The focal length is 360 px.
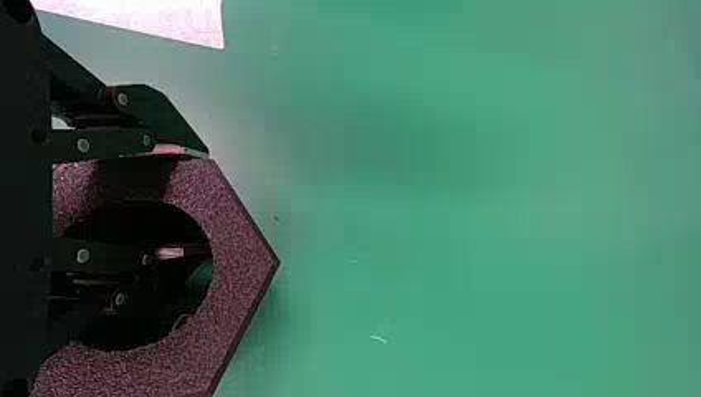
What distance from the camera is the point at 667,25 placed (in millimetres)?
294
